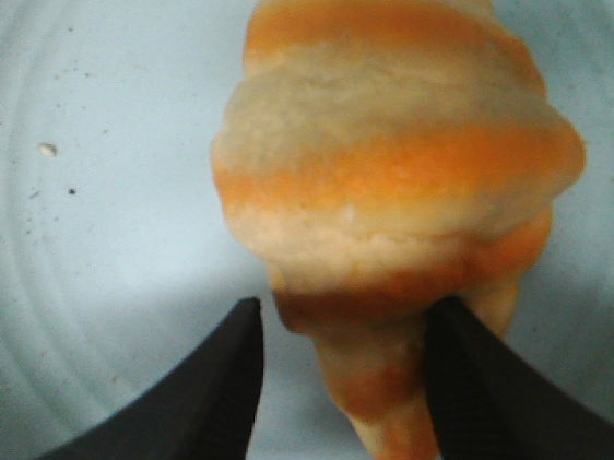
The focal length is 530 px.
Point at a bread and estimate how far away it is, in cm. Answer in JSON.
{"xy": [394, 155], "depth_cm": 9.7}
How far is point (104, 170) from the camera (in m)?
0.147
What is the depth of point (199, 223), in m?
0.146
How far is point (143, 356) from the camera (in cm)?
13.9
